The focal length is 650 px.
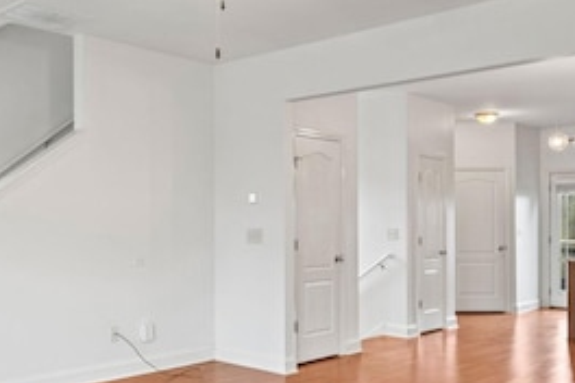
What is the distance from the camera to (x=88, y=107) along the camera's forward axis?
5.43 m

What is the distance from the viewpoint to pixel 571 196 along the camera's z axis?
11735mm

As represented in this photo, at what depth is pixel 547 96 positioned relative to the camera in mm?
8887

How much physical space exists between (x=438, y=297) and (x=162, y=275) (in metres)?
4.33

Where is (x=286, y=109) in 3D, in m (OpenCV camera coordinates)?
(-0.04, -0.74, 6.11)

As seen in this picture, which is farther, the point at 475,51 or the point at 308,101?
the point at 308,101

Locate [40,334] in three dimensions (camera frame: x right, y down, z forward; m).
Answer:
(-2.01, 1.16, 5.02)

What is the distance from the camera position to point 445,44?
509cm

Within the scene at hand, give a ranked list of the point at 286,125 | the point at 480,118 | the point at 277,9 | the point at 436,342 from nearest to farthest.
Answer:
the point at 277,9
the point at 286,125
the point at 436,342
the point at 480,118

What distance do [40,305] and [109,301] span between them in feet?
2.26

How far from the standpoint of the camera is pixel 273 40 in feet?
18.9

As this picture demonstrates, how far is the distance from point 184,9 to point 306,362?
11.6 ft

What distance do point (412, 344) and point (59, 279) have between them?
4.29 metres

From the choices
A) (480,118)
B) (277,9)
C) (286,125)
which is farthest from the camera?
(480,118)

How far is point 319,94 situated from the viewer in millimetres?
5889

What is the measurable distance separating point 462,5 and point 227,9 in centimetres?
166

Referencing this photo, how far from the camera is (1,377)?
4708 millimetres

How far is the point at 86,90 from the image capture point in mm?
5426

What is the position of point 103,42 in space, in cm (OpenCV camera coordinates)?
(-162, -130, 557)

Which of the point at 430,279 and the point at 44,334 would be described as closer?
the point at 44,334

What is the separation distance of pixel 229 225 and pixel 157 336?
4.28 ft

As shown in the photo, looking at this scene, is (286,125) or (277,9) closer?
(277,9)

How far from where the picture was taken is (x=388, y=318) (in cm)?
836
